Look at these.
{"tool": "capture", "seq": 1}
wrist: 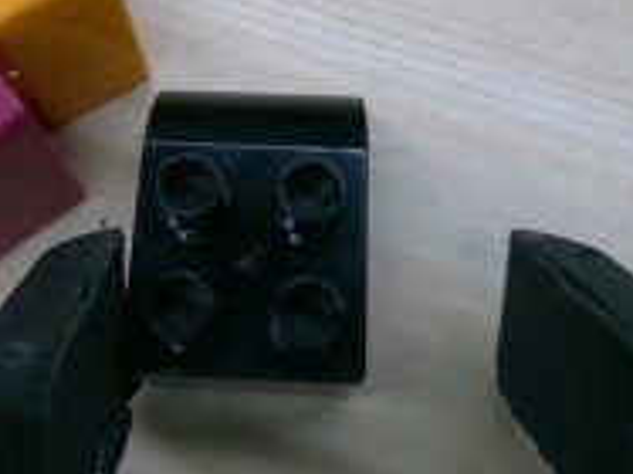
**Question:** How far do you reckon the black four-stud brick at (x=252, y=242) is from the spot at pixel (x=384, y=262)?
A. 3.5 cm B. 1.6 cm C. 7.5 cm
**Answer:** A. 3.5 cm

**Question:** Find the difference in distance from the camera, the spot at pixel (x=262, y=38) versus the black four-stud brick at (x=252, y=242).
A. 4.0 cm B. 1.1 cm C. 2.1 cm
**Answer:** A. 4.0 cm

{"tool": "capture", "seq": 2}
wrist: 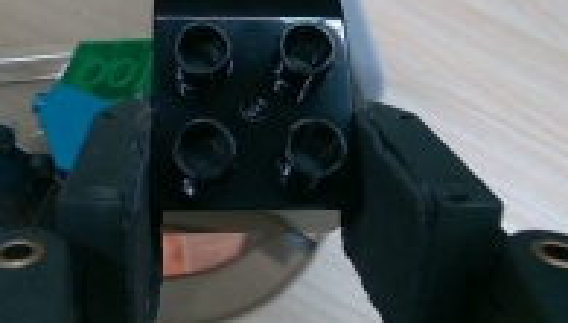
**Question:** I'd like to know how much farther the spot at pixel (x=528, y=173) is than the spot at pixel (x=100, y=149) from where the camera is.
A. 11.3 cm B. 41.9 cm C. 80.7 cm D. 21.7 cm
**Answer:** D. 21.7 cm

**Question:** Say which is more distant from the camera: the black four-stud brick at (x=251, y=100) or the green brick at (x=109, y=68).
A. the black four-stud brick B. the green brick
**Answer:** B. the green brick

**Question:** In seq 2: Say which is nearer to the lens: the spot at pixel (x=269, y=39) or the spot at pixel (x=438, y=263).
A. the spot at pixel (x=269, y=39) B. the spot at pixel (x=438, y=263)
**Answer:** B. the spot at pixel (x=438, y=263)

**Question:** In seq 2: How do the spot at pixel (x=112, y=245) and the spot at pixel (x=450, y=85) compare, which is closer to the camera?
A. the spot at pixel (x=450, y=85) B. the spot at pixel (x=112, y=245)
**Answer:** B. the spot at pixel (x=112, y=245)

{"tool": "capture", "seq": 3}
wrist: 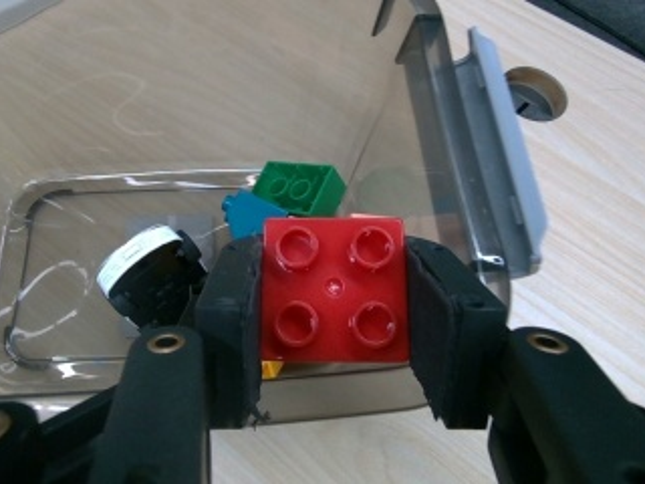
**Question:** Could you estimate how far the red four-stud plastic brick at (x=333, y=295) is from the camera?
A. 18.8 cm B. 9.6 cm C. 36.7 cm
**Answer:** B. 9.6 cm

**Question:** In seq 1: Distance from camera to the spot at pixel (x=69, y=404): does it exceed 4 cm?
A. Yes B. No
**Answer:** A. Yes

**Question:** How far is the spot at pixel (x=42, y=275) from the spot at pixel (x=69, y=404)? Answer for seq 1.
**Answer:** 1.8 cm

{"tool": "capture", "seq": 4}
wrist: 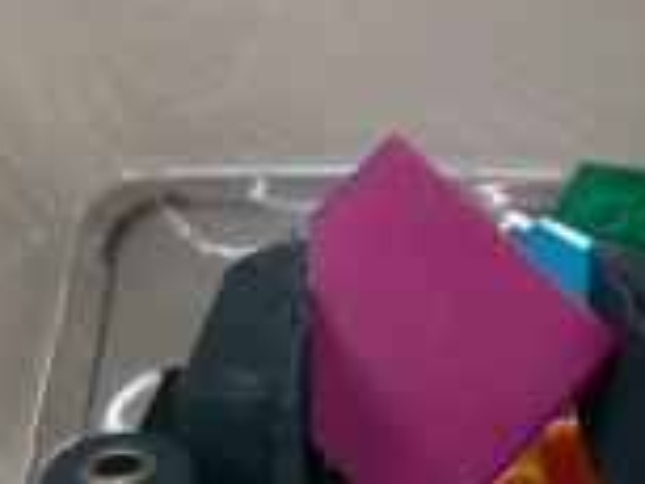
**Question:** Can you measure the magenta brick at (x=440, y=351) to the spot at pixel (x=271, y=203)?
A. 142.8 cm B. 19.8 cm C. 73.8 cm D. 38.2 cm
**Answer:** B. 19.8 cm

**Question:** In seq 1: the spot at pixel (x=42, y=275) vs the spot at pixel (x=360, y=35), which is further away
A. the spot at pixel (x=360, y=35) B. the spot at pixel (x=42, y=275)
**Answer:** A. the spot at pixel (x=360, y=35)

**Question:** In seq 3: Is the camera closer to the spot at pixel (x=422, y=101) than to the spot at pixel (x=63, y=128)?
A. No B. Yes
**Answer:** B. Yes

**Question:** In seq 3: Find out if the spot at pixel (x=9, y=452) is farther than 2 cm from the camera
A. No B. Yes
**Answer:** B. Yes

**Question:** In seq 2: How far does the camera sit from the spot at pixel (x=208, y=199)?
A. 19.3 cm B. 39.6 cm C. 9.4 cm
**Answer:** C. 9.4 cm

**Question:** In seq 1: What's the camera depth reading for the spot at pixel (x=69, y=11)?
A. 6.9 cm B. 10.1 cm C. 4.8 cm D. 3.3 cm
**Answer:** B. 10.1 cm

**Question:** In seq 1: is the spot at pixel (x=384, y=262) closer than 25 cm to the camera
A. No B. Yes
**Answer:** B. Yes

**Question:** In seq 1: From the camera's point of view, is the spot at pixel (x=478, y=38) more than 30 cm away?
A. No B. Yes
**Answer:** A. No

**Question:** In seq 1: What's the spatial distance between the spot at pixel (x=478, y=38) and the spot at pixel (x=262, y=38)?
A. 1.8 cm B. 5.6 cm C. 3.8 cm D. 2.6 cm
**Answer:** C. 3.8 cm

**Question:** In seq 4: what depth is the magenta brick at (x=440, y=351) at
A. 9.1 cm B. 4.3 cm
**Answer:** A. 9.1 cm

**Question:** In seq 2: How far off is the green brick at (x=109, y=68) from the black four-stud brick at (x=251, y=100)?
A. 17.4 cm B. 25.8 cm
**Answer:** A. 17.4 cm

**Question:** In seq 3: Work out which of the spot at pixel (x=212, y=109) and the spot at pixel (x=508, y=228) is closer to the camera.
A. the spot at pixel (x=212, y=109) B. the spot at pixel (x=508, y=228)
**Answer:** B. the spot at pixel (x=508, y=228)

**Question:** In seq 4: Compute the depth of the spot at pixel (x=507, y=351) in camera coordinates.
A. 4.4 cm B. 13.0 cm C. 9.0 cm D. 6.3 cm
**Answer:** C. 9.0 cm

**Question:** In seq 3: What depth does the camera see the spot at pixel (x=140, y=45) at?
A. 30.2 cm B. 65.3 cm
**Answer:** A. 30.2 cm

